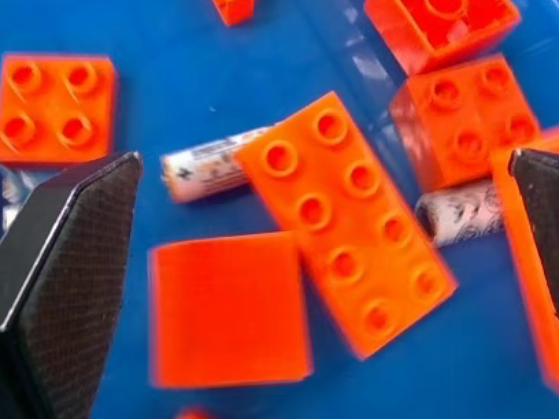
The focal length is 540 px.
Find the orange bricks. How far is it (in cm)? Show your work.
Location: (343, 201)
Edges: (281, 122), (410, 325)
Apparent size = √((410 − 281)² + (325 − 122)²) = 241 px
True size ≈ 5.7 cm
Depth = focal length × true size / apparent size = 540 × 5.7 / 241 = 12.8 cm
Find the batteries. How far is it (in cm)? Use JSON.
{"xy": [213, 164], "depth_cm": 13.8}
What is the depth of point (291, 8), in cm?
16.8
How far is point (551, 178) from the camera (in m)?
0.091
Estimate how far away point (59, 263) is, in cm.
6.7
